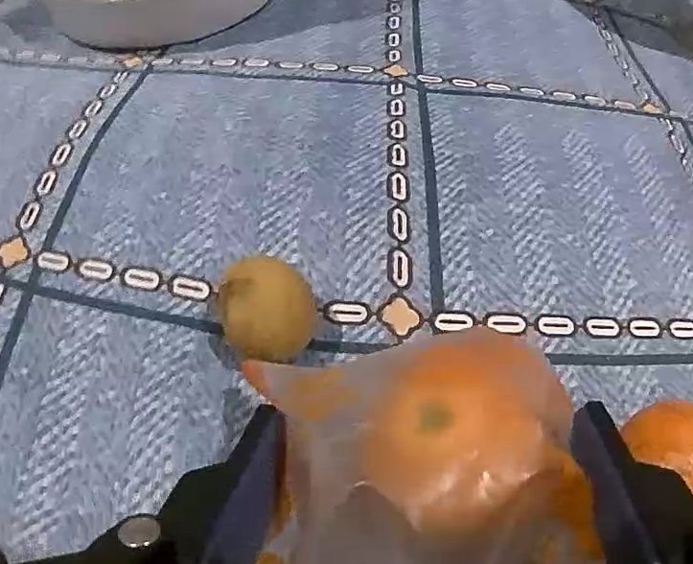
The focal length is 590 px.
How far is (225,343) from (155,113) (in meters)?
0.113

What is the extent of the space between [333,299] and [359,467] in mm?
81

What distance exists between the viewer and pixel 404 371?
111 mm

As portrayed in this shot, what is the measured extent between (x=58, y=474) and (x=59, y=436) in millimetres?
10

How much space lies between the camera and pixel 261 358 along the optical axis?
0.153 m

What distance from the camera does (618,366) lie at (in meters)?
0.165

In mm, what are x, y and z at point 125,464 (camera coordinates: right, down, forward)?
(-57, 46, 138)

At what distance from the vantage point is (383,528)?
0.092 m

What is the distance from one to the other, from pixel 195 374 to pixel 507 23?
25.2 cm

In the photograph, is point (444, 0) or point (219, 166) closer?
point (219, 166)

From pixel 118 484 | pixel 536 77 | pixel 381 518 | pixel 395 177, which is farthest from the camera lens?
pixel 536 77

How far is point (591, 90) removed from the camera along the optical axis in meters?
0.258

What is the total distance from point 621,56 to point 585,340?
20.5cm

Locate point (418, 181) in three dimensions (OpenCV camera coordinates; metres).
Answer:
(0.025, -0.035, 0.205)

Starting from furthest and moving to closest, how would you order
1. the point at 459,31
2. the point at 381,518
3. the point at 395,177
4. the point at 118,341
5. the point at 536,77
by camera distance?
the point at 459,31 → the point at 536,77 → the point at 395,177 → the point at 118,341 → the point at 381,518

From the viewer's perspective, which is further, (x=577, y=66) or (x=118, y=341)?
(x=577, y=66)

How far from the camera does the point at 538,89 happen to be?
0.252 meters

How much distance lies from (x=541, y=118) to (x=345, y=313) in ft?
0.431

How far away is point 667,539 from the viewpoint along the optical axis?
69 mm

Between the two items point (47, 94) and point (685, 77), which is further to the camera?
point (685, 77)

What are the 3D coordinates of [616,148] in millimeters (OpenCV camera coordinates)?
(114, -57, 227)

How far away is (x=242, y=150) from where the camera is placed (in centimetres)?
21.1

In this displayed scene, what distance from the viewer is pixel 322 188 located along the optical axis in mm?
201
